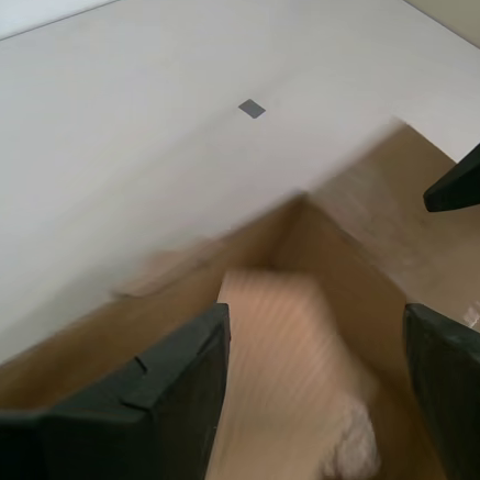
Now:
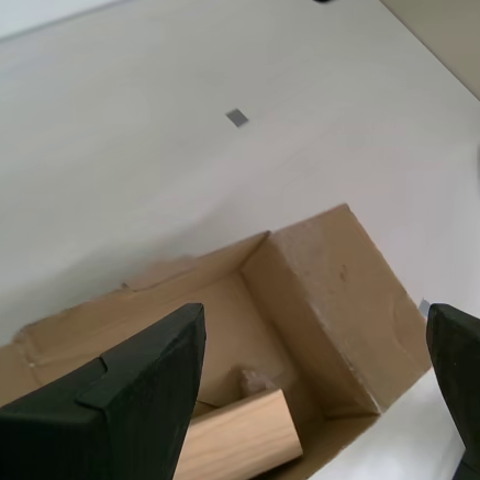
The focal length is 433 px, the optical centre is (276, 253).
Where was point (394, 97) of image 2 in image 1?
[422, 75]
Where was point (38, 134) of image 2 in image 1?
[15, 145]
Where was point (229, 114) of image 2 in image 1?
[242, 106]
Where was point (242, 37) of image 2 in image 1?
[243, 31]
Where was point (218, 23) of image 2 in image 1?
[214, 19]
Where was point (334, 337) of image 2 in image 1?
hidden
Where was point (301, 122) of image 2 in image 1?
[326, 108]
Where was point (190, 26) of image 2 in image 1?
[184, 25]
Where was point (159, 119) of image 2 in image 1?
[161, 117]
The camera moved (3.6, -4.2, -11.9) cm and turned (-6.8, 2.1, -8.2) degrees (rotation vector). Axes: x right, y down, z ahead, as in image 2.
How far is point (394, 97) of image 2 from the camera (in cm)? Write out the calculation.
Same point in image 1: (422, 75)
Lens distortion: small
With the camera's turn undone = (422, 75) rotated by (6.8, -2.1, 8.2) degrees = (441, 38)
Parallax in y = 38 - 97 = -59 px
Pixels from centre = 38 - 253 = -215 px
Depth = (focal length · move down - pixels from centre · move ahead) / parallax = (433 · (-4.2) - (-215) · (-11.9)) / (-59) = (-1818.6 - 2558.5) / (-59) = -4377.1 / (-59) = 74.2 cm
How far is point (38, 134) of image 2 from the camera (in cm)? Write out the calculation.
Same point in image 1: (15, 145)
Lens distortion: small
With the camera's turn undone = (15, 145) rotated by (6.8, -2.1, 8.2) degrees = (4, 45)
Parallax in y = 45 - 134 = -89 px
Pixels from centre = 45 - 253 = -208 px
Depth = (focal length · move down - pixels from centre · move ahead) / parallax = (433 · (-4.2) - (-208) · (-11.9)) / (-89) = (-1818.6 - 2475.2) / (-89) = -4293.8 / (-89) = 48.2 cm
